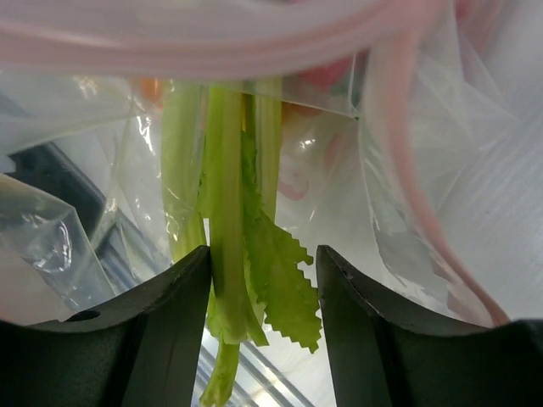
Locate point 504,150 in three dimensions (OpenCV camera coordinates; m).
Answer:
(0.104, -0.025, 0.146)

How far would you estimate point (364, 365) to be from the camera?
0.08m

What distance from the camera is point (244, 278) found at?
0.457 ft

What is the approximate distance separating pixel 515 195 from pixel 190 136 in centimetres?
14.7

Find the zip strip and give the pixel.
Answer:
(213, 47)

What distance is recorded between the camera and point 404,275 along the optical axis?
7.24 inches

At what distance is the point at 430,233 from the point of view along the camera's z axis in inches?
6.73

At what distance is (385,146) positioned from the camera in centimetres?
17.5

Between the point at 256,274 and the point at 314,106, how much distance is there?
0.10 metres

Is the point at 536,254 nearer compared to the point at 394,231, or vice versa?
the point at 536,254

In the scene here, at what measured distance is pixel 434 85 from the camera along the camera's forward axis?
0.16 metres

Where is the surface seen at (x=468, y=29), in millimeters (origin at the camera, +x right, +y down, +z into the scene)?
(87, -78, 144)

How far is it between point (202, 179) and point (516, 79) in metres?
0.14

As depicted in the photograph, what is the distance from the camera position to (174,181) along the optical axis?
5.89 inches

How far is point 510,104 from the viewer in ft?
0.47

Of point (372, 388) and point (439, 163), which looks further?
point (439, 163)

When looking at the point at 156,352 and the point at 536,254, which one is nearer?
the point at 156,352

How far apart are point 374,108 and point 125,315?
152 millimetres
